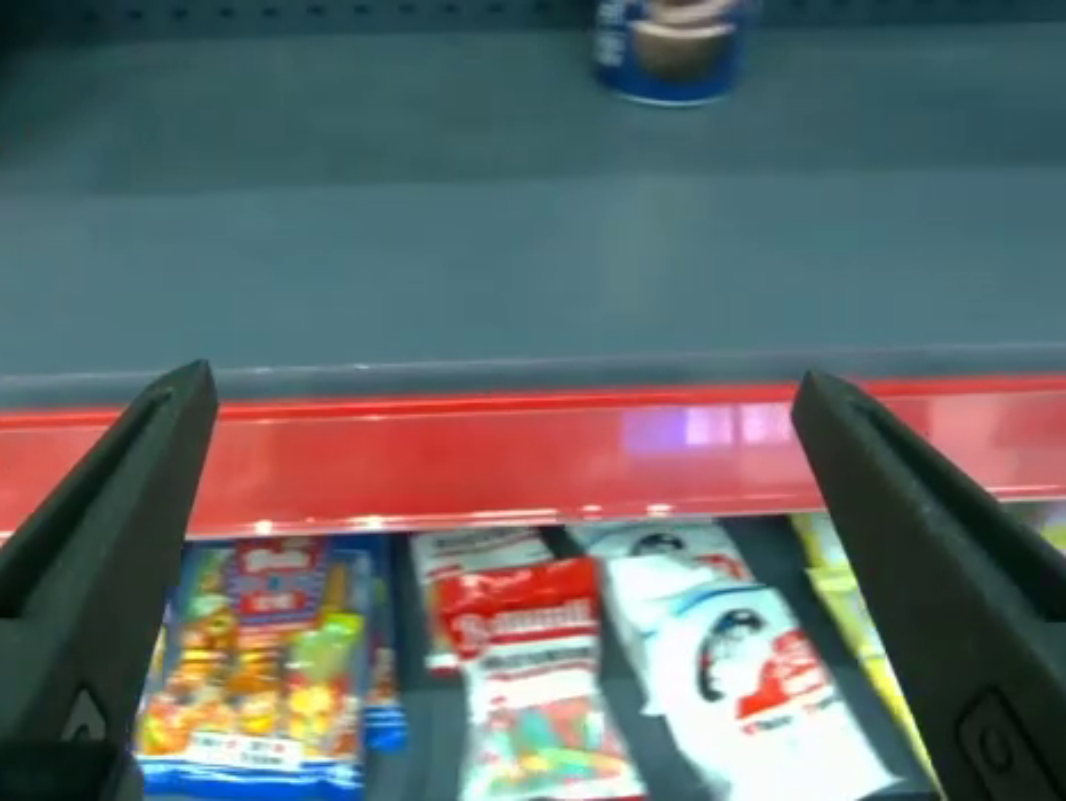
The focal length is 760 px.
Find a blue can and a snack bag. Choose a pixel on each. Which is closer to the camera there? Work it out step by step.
Blue can: pixel (666, 49), depth ≈ 33.1 cm
Snack bag: pixel (518, 614), depth ≈ 56.7 cm
Depths: 33.1 < 56.7
Closer to the camera: blue can
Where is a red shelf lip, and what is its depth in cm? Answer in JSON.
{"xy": [422, 461], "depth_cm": 21.1}
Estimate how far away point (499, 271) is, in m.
0.25
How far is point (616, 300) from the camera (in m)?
0.24
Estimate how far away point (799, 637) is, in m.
0.54
